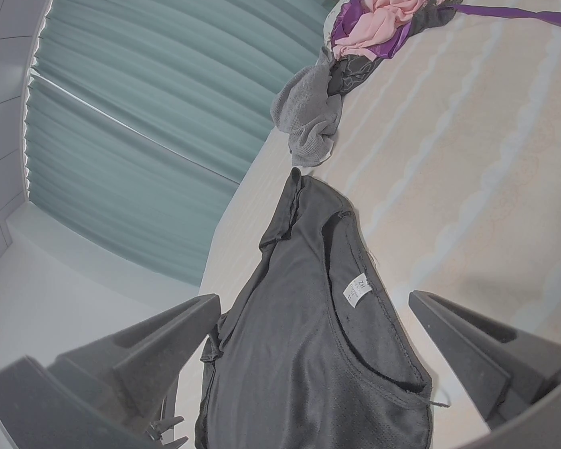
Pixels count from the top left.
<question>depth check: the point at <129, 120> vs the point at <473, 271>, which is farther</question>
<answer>point at <129, 120></answer>
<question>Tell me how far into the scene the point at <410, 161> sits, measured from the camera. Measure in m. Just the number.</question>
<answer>0.176</answer>
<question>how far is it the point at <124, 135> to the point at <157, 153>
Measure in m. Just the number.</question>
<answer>0.346</answer>
